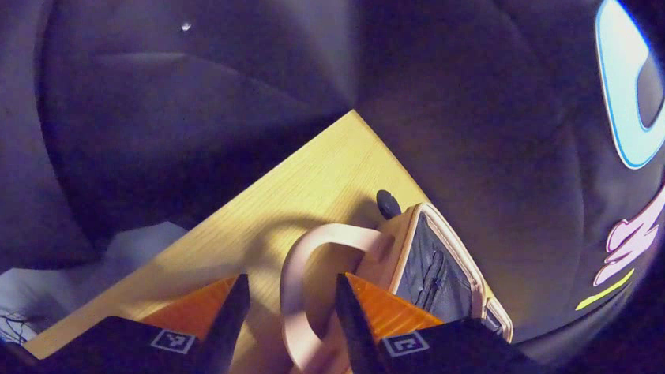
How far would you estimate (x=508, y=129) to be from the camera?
0.926 feet

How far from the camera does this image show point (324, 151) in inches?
12.59

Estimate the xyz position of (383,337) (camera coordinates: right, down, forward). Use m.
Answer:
(0.023, 0.068, 0.083)

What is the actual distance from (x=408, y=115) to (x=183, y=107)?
12.49 inches

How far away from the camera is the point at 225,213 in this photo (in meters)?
0.190

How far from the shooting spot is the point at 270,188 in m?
0.235

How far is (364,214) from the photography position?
1.034 ft

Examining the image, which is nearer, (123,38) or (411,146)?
(123,38)

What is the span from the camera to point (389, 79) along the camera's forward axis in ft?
1.087

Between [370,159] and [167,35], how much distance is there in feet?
1.106

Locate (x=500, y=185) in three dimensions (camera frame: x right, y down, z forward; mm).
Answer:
(277, 5, 349)

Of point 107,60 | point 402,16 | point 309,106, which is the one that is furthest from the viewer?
point 309,106

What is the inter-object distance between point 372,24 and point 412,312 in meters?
0.360

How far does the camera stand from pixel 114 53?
0.514 ft

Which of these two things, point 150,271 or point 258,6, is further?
point 258,6

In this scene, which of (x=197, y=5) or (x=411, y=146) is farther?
(x=411, y=146)

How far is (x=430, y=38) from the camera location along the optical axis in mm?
249

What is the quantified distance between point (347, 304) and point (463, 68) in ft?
1.036

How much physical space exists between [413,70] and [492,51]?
11.9 centimetres

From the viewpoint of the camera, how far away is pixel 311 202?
264mm

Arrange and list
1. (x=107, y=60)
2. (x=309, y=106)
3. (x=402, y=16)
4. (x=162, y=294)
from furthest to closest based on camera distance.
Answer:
(x=309, y=106), (x=402, y=16), (x=107, y=60), (x=162, y=294)

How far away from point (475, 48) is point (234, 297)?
1.172ft

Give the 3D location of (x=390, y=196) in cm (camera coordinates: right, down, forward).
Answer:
(8.3, 1.6, 35.5)
